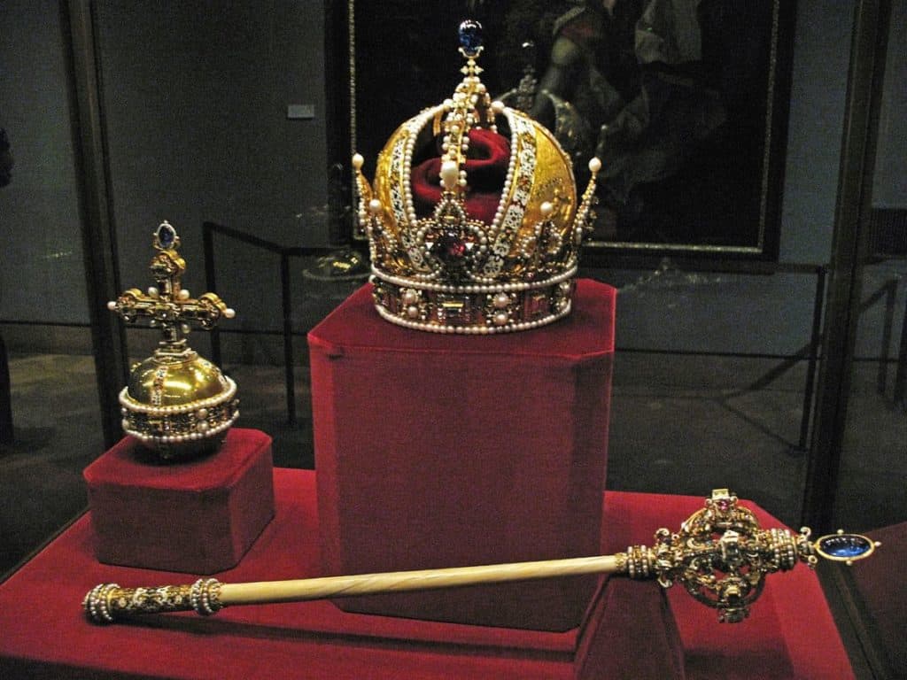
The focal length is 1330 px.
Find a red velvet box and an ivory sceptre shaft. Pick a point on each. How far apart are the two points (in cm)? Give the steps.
Red velvet box: pixel (463, 454), depth ≈ 121.7 cm
Ivory sceptre shaft: pixel (410, 579), depth ≈ 120.8 cm
Difference in the image plane ≈ 12.3 cm
Depth difference = 121.7 − 120.8 = 0.9 cm
Distance = √(difference in the image plane² + depth difference²) = √(12.3² + 0.9²) = 12.3 cm
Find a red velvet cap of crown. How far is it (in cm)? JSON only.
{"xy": [477, 177], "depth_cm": 125.8}
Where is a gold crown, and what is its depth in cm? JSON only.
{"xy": [456, 232], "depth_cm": 121.0}
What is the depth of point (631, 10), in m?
1.537
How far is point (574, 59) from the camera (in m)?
1.560
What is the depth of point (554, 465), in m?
1.210
